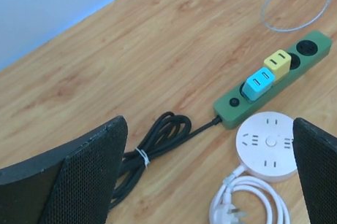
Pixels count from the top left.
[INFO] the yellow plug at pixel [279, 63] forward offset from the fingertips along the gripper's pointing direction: 22.4 cm
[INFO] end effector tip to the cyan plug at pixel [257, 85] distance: 26.6 cm
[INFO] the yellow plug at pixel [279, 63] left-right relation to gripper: right
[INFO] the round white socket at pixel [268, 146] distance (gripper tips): 27.3 cm
